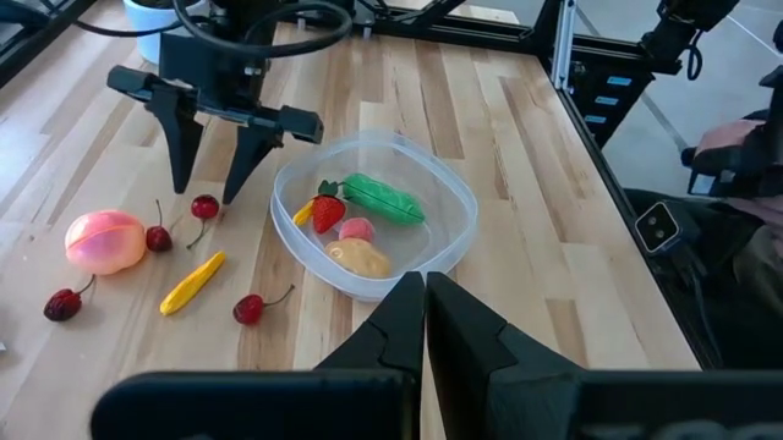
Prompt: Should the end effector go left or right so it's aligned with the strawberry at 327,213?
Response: Left.

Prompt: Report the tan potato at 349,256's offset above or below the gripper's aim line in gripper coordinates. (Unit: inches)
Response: 3.5 in down.

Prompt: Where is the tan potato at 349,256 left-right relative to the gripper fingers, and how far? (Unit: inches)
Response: 2.0 in left.

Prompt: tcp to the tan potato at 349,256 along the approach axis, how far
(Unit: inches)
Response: Approx. 8.7 in.

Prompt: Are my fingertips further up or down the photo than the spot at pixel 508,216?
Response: Down.

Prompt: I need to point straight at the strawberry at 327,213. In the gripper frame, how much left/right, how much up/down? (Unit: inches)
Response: 3.0 in left and 2.6 in down.

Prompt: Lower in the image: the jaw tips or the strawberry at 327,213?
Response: The jaw tips.

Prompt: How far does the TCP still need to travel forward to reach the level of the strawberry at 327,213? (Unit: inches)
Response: Approx. 10.5 in.

